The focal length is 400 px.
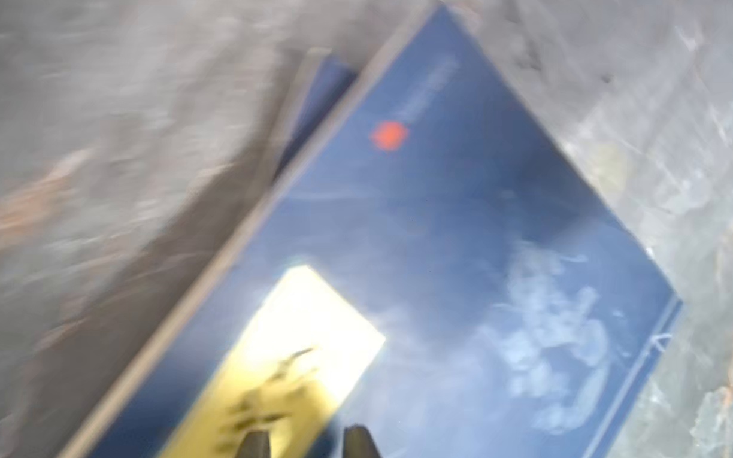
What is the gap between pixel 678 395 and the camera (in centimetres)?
18.7

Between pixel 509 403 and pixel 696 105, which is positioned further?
pixel 696 105

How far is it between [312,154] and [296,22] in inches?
2.17

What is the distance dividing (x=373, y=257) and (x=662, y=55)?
0.546 ft

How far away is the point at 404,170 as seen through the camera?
0.367ft

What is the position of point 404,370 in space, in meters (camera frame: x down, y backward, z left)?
(0.035, -0.111, -0.009)

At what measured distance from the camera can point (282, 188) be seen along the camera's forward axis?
99 mm

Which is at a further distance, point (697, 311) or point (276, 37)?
point (697, 311)

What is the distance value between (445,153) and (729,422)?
178mm

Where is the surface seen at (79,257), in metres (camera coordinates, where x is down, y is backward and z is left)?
(0.008, -0.102, 0.081)

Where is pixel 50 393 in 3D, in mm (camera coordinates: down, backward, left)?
(42, -98, 86)

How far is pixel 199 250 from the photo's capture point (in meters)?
0.115

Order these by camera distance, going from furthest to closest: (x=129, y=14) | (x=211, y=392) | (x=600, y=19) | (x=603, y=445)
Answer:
1. (x=600, y=19)
2. (x=603, y=445)
3. (x=129, y=14)
4. (x=211, y=392)

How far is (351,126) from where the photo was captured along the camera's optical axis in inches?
4.14

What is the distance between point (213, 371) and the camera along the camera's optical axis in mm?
89

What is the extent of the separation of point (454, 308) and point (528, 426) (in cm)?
4.1

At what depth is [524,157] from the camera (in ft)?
0.423

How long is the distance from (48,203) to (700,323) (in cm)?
24.7

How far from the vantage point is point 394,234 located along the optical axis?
111 millimetres

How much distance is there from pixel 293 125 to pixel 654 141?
0.158m

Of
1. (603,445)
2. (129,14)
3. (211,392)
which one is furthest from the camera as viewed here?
(603,445)

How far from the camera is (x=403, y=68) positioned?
11.1 cm
